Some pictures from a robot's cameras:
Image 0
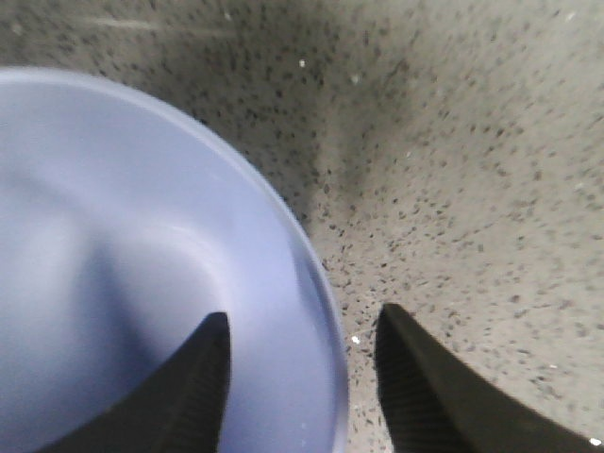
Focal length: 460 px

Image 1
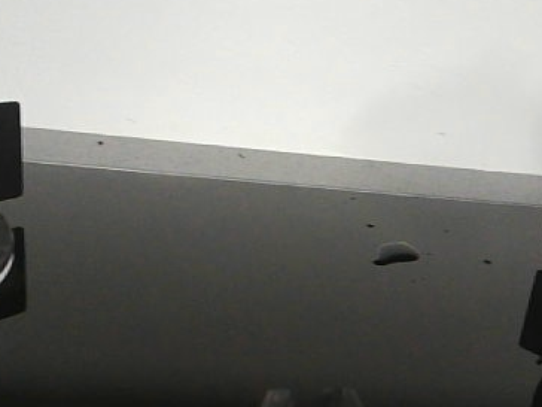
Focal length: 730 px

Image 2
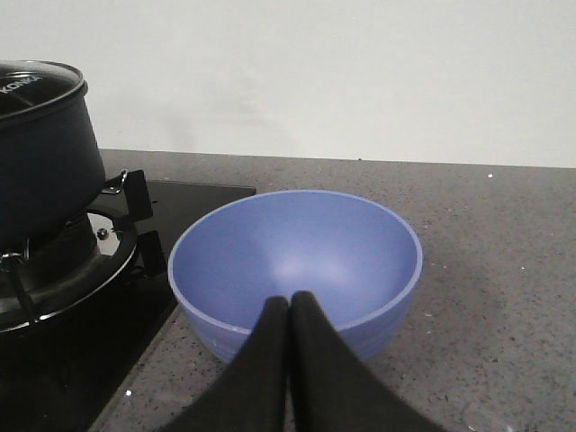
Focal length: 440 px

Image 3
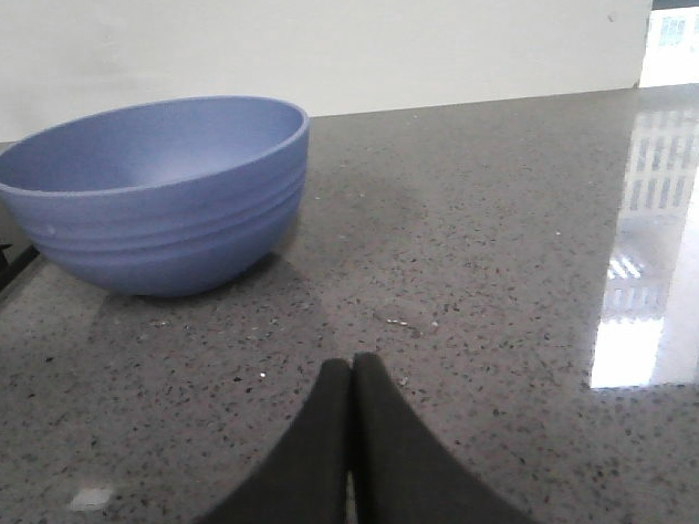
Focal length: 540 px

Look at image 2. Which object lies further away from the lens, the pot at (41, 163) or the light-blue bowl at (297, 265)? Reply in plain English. Ranking the pot at (41, 163) and the light-blue bowl at (297, 265) by depth, the farther comes out as the light-blue bowl.
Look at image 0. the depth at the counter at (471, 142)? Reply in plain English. The distance from the camera to the counter at (471, 142) comes out to 171 millimetres.
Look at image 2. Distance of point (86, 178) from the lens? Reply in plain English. The range from the camera to point (86, 178) is 332 millimetres.
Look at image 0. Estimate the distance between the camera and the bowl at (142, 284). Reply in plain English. Measured from the camera, the bowl at (142, 284) is 173 millimetres away.
